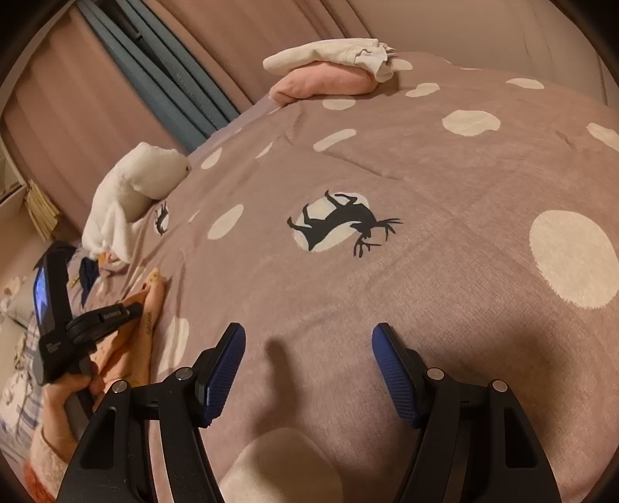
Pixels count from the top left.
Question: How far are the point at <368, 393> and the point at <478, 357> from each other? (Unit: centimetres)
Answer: 5.1

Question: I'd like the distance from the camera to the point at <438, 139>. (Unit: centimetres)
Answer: 18.2

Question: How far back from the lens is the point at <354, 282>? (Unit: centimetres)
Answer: 13.7

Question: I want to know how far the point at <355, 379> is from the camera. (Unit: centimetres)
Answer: 10.0

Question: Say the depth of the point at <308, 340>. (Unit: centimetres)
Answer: 12.7

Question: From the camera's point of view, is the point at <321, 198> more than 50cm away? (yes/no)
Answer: No

